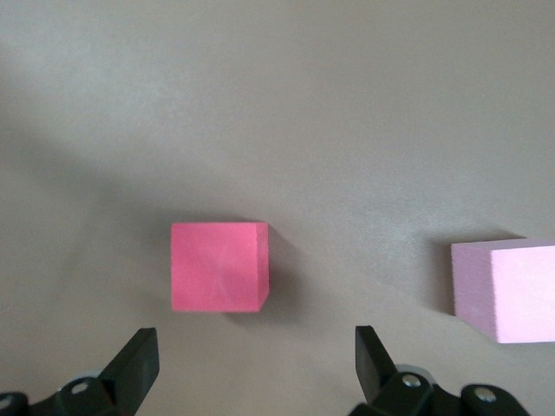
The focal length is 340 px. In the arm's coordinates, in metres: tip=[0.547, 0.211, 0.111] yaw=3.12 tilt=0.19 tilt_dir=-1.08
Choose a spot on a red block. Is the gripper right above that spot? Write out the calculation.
Red block: at (218, 265)
Spot straight below the gripper: (278, 288)
Error right in the picture ≈ -0.035 m
Error up in the picture ≈ 0.026 m
Picture right, in the arm's axes = (cos(yaw), sin(yaw)) = (cos(3.12), sin(3.12)) = (-1.000, 0.022)
Picture up, in the arm's axes = (-sin(yaw), cos(yaw)) = (-0.022, -1.000)
Move = error right × picture right + error up × picture up = -0.035 × (-1.000, 0.022) + 0.026 × (-0.022, -1.000) = (0.034, -0.027) m
Target = tip + move = (0.547, 0.211) + (0.034, -0.027) = (0.581, 0.184) m
Length of the move = √(0.034² + (-0.027)²) = 0.043 m
Lined up (within 0.02 m)? 0.043 ≥ 0.02, so no
